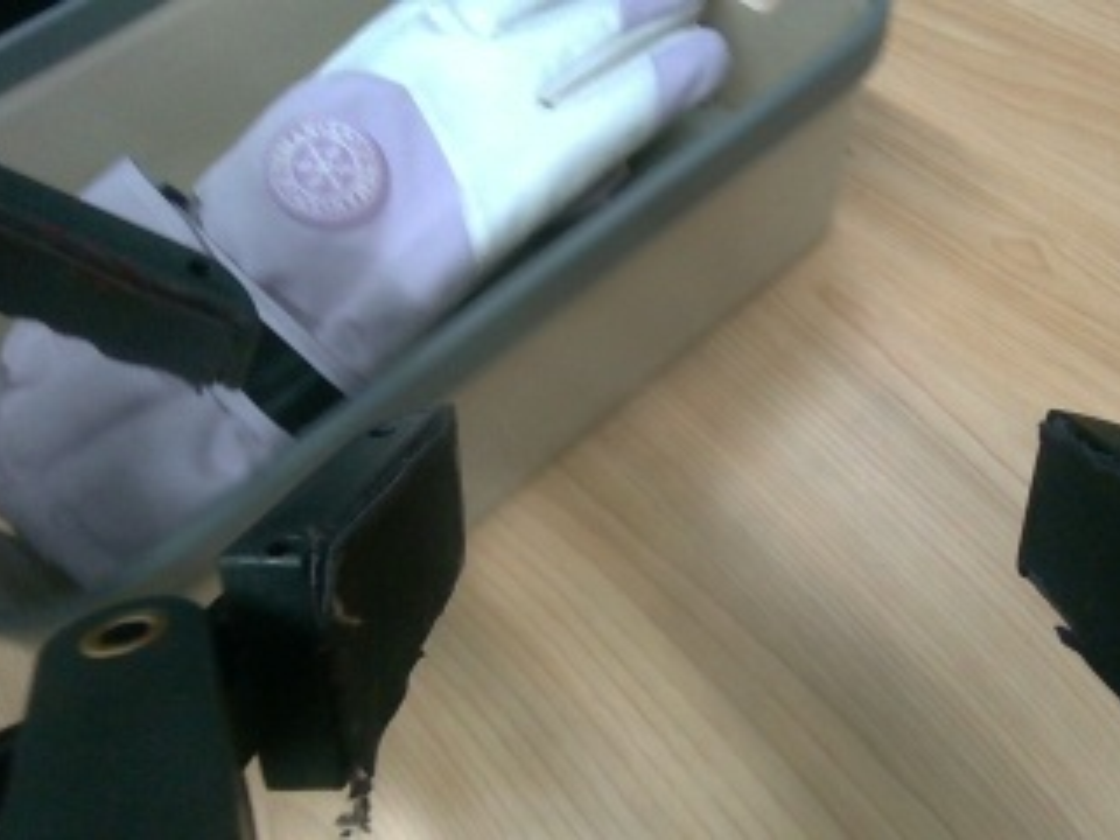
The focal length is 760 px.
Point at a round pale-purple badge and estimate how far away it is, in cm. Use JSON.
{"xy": [327, 159], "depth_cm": 20.4}
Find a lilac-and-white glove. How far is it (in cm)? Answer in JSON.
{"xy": [484, 99], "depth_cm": 21.0}
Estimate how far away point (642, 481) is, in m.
0.23
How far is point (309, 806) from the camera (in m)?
0.20
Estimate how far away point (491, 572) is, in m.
0.23
